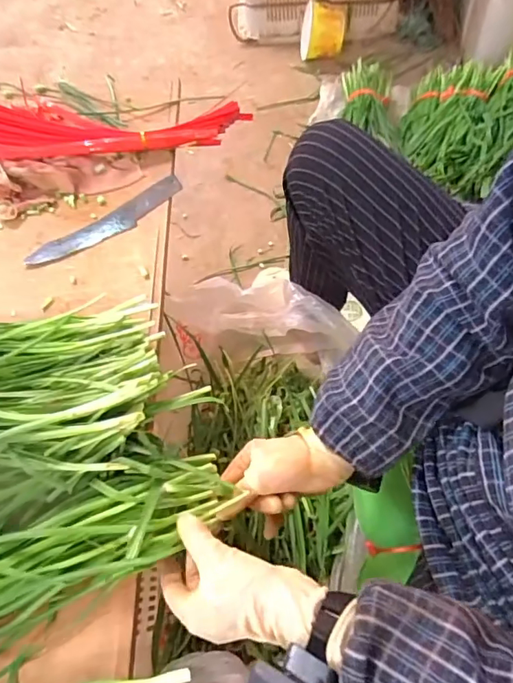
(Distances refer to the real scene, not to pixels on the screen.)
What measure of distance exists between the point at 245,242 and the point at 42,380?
2.243ft

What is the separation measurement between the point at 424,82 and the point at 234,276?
0.693 metres

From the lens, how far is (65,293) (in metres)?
0.564

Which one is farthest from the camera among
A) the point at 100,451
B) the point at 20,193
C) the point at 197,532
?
the point at 20,193

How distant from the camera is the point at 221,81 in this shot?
131.4 cm

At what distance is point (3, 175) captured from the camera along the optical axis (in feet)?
1.968

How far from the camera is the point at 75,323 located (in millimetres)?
487

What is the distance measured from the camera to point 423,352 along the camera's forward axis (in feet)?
1.280

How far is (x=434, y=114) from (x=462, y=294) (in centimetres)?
82.7

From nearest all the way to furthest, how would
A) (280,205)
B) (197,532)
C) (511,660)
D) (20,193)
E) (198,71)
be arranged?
(511,660)
(197,532)
(20,193)
(280,205)
(198,71)

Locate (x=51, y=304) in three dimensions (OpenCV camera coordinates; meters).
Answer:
(-0.239, -0.043, 0.559)

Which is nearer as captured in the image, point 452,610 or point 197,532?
point 452,610

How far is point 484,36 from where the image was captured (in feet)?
3.619

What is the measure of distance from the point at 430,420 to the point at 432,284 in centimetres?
11.5

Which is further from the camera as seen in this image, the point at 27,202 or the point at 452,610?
the point at 27,202

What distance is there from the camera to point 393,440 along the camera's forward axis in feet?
1.323

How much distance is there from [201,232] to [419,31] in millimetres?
849

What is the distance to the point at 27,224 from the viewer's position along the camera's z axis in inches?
24.21

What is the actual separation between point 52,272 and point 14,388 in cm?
17.4

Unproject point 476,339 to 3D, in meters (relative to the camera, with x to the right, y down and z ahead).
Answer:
(0.173, -0.001, 0.376)

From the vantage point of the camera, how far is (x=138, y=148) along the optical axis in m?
0.645

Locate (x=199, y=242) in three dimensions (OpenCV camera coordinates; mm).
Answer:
(-129, -224, 1076)

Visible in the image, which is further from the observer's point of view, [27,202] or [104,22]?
[104,22]
